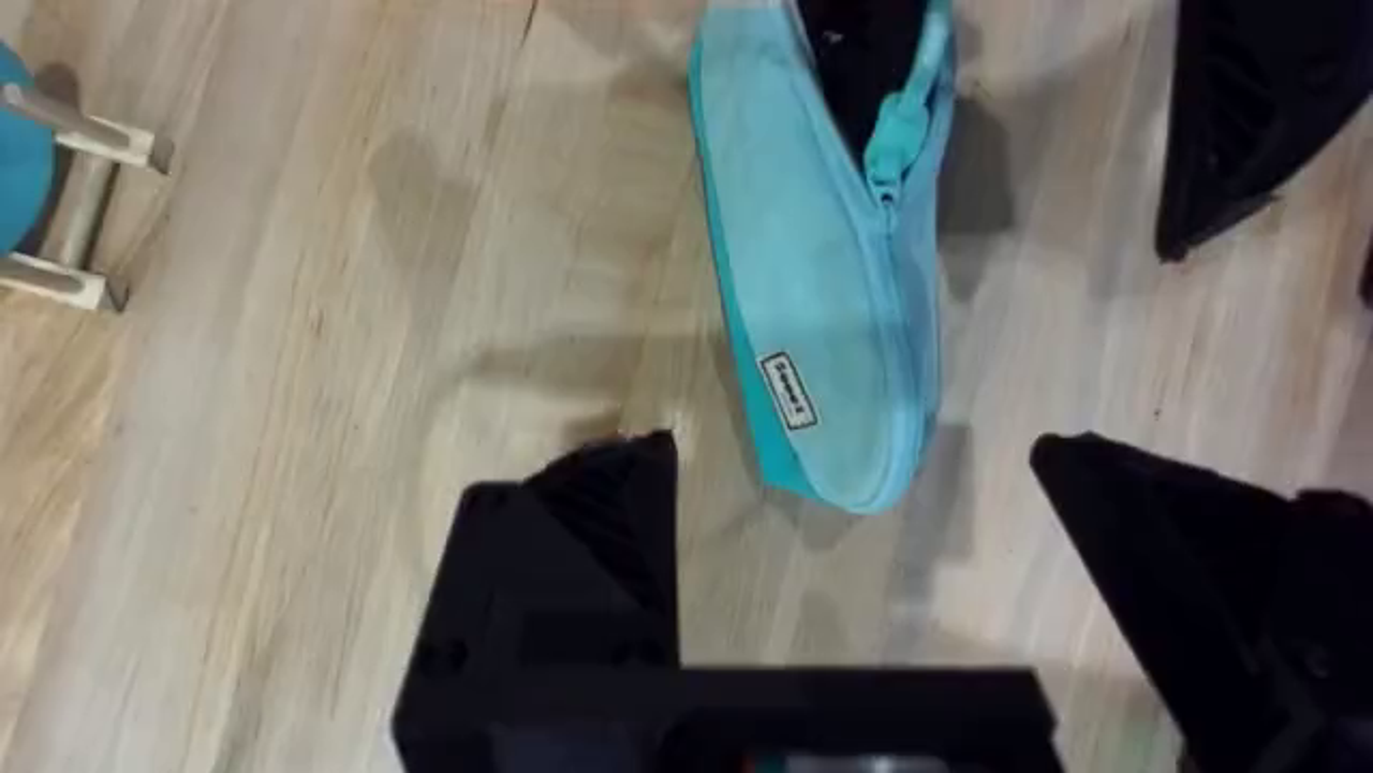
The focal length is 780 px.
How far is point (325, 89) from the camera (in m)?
0.365
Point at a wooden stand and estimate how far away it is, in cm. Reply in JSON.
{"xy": [116, 142], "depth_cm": 34.3}
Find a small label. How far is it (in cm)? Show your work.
Pixel: (779, 368)
Opposite edges: (772, 354), (805, 429)
Apparent size = sqrt((805 - 772)^2 + (429 - 354)^2) = 82 px
Actual size: about 3.3 cm
Depth = focal length * actual size / apparent size = 780 * 3.3 / 82 = 31.4 cm
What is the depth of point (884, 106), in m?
0.272
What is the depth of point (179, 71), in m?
0.365
